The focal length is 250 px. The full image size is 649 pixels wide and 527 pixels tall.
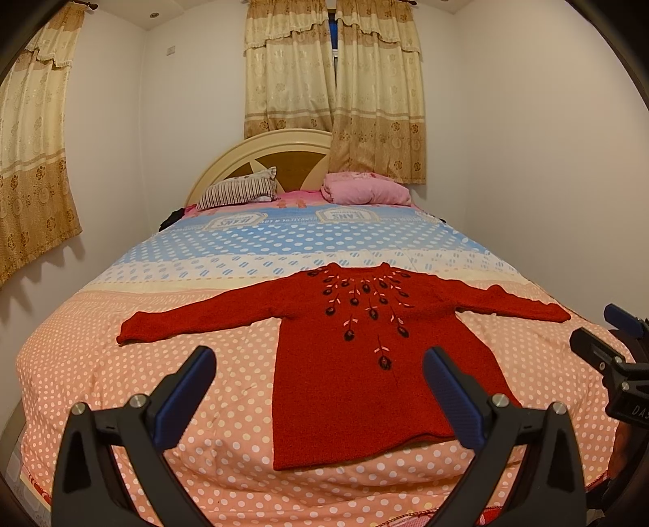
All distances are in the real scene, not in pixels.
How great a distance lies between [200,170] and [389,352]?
7.101 ft

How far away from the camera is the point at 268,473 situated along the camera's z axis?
0.759 ft

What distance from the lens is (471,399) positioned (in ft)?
0.22

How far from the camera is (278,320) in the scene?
0.49 metres

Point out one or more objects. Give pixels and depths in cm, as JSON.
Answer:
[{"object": "red sweater", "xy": [349, 364], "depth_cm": 36.4}, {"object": "bed", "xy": [122, 385], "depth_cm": 30.3}]

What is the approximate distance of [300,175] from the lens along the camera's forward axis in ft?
6.21

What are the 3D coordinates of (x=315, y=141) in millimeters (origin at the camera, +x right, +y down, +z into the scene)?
(-14, -1081, 1771)

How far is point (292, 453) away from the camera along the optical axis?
9.55 inches

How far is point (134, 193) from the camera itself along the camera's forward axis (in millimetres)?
1770

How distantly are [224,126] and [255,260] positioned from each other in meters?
1.68

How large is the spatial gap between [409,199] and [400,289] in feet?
3.89

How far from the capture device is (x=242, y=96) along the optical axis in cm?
161.7

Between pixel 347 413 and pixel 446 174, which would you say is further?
pixel 446 174

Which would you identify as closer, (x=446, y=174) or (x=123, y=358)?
(x=123, y=358)

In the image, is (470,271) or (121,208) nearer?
(470,271)

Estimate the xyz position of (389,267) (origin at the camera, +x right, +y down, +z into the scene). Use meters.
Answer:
(0.200, -0.030, 0.678)

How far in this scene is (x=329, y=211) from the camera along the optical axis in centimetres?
133.3

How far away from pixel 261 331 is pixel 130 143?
7.785ft
